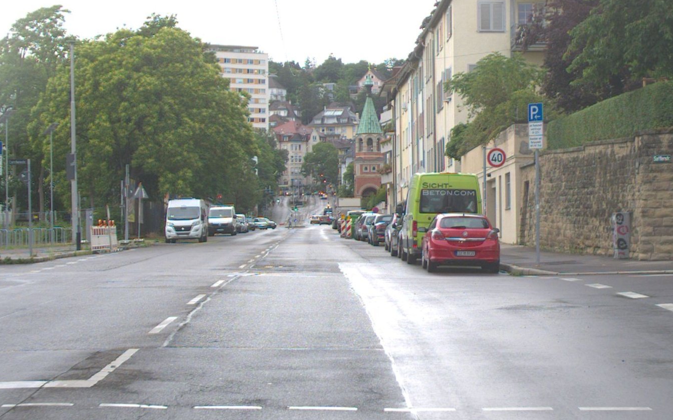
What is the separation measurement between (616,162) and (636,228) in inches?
230

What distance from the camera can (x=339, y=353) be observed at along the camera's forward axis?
17411 millimetres

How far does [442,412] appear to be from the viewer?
12815mm

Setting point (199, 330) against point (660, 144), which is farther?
point (660, 144)

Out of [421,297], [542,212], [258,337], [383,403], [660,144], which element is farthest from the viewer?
[542,212]

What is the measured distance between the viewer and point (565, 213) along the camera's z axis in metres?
54.8

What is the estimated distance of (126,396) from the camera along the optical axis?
13.6m

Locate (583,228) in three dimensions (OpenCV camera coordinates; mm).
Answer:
(7296, 536, 50760)

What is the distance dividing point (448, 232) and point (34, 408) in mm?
27970

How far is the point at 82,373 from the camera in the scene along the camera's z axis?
1537 cm

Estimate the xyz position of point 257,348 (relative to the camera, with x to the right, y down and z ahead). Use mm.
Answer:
(-828, 1443, 18043)

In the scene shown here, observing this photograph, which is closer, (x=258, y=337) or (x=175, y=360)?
(x=175, y=360)

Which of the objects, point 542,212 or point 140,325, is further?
point 542,212

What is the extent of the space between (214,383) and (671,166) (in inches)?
1042

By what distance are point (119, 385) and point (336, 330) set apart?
653cm

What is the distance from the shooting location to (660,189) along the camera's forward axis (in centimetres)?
3966

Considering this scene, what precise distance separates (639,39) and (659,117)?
2.19 meters

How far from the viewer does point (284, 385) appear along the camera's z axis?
14.7 metres

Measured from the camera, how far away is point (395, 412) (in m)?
12.8

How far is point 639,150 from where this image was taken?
43063mm

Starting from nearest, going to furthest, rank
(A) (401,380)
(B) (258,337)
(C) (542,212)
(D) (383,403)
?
(D) (383,403), (A) (401,380), (B) (258,337), (C) (542,212)

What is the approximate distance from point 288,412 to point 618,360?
5126mm

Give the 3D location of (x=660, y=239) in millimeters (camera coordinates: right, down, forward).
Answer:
(7452, 669, 39504)
